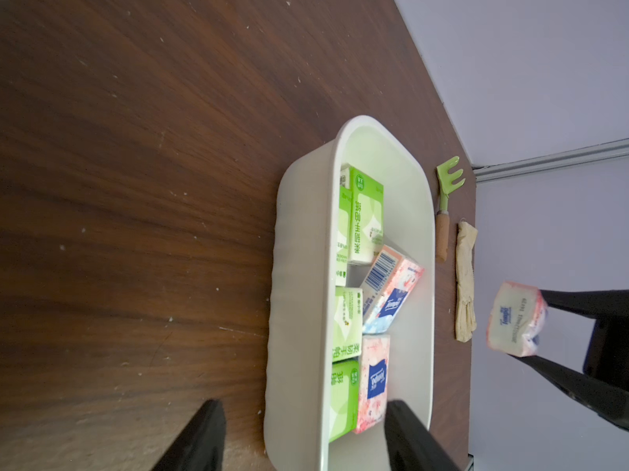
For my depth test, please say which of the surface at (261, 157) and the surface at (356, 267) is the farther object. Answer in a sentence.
Given the surface at (261, 157) and the surface at (356, 267), the farther one from the lens is the surface at (356, 267).
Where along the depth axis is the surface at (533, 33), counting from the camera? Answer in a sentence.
The depth at the surface at (533, 33) is 429 mm.
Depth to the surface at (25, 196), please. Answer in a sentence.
The surface at (25, 196) is at a depth of 102 mm.
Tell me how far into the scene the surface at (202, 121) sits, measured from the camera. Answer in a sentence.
The picture puts the surface at (202, 121) at a depth of 160 mm.
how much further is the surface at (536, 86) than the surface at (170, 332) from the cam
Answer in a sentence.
The surface at (536, 86) sits deeper in the scene than the surface at (170, 332), by 376 mm.
